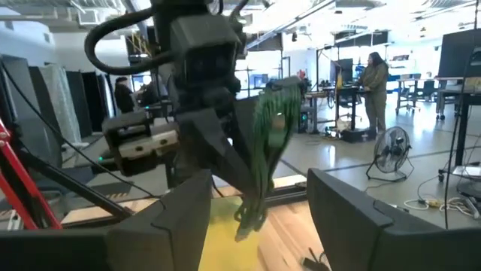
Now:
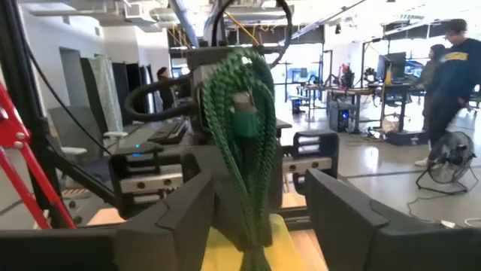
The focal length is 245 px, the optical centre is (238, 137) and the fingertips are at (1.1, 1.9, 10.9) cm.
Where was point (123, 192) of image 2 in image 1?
[122, 156]
